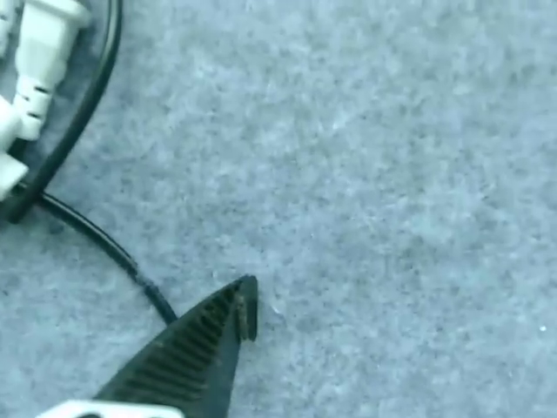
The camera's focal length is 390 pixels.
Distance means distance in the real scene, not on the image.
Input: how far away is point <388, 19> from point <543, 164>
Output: 7 centimeters
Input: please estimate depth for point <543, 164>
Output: 13 centimeters
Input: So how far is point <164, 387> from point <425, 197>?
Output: 9 centimeters
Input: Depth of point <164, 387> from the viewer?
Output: 8 centimeters
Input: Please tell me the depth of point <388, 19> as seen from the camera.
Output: 12 centimeters
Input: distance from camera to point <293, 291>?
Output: 12 centimeters
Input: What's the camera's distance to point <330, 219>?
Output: 12 centimeters
